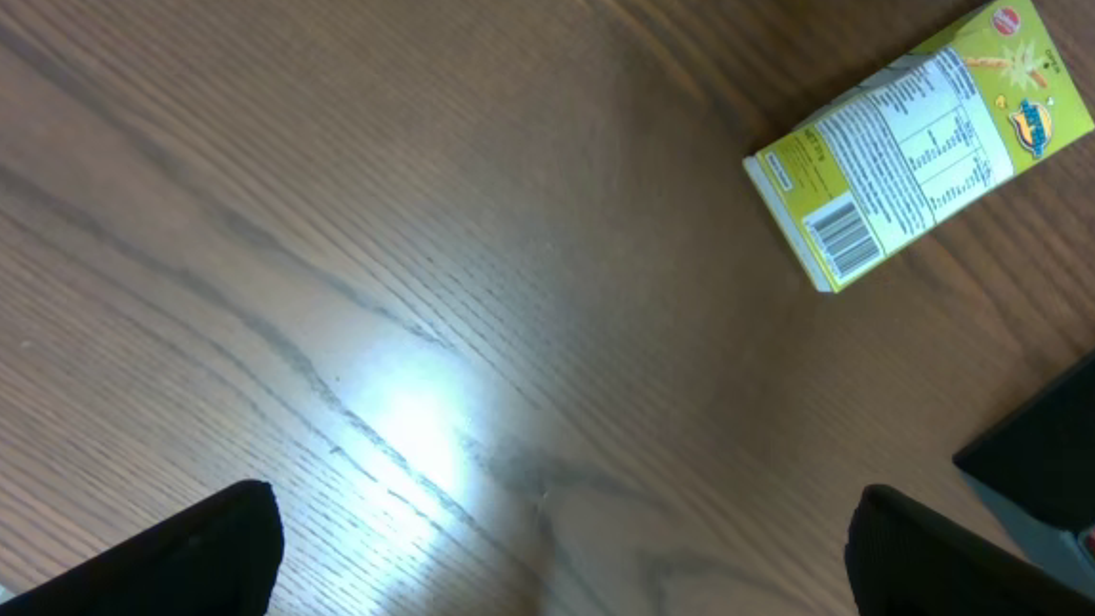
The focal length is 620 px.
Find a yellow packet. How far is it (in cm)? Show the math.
Pixel: (968, 111)
Opposite edges: (782, 229), (1057, 54)
Size in pixels = sqrt((1057 - 782)^2 + (229 - 54)^2) = 326 px
Real size ≈ 15.1 cm
Depth = focal length * real size / size in pixels = 620 * 15.1 / 326 = 28.7 cm
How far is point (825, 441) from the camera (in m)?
0.341
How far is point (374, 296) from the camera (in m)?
0.328
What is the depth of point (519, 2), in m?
0.310
